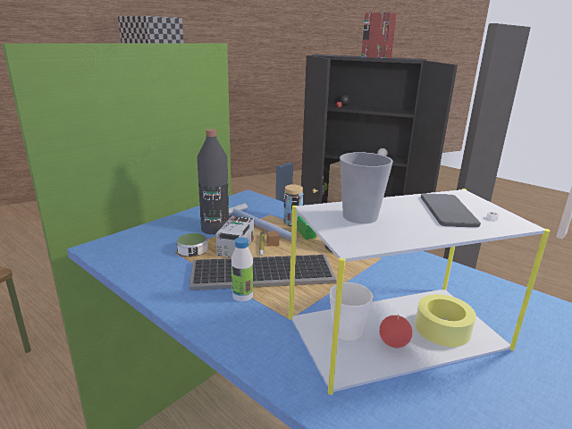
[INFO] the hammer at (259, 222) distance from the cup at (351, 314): 0.58m
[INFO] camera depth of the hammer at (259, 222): 1.34m
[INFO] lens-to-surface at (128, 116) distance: 1.34m
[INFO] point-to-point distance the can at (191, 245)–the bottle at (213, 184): 0.19m
